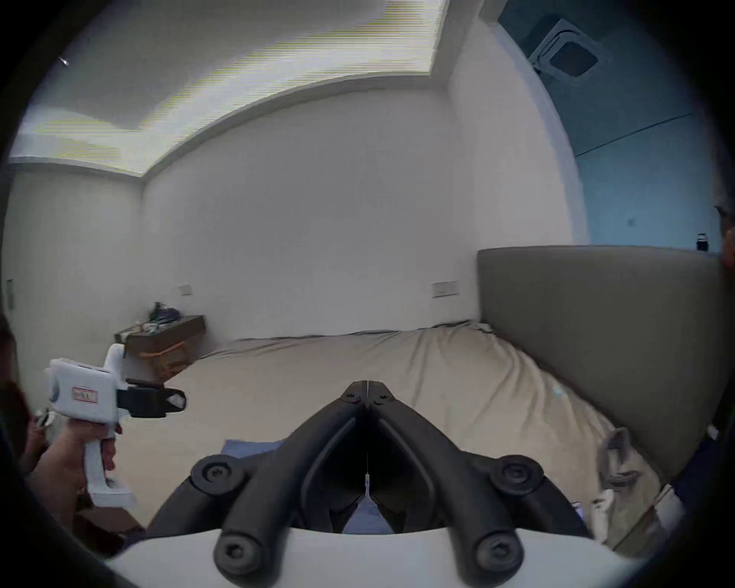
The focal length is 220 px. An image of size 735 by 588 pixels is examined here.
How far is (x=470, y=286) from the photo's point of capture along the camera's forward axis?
4.602 feet

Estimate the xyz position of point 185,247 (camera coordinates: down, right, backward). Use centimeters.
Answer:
(-42.5, -163.6, -148.6)

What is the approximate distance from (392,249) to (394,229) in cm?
13.5

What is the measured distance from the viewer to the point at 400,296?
144.7cm

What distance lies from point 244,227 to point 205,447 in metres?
1.455

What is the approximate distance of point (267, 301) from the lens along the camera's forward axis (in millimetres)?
1516

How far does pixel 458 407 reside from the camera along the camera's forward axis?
620 mm

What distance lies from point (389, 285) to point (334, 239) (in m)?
0.477

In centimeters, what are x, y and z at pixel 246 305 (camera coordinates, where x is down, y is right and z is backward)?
(8.3, -94.5, -153.3)

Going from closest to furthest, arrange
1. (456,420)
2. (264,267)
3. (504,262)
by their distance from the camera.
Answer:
1. (456,420)
2. (504,262)
3. (264,267)

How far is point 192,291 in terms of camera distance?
1.552 meters

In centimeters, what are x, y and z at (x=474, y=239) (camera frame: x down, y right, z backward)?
(-37.5, 73.4, -134.6)

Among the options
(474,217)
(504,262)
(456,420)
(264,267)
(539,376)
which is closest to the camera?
(456,420)

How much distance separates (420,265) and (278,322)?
110.6cm

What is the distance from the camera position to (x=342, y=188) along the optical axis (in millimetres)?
1346

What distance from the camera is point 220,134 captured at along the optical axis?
129.1 cm

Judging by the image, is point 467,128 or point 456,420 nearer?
point 456,420

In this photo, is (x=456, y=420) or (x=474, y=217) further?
(x=474, y=217)

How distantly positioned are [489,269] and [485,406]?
2.820ft

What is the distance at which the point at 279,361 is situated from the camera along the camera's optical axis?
113.9 cm

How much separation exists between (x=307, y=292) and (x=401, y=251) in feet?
2.309

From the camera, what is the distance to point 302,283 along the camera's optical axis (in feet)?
4.833

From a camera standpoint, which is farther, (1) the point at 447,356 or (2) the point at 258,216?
(2) the point at 258,216
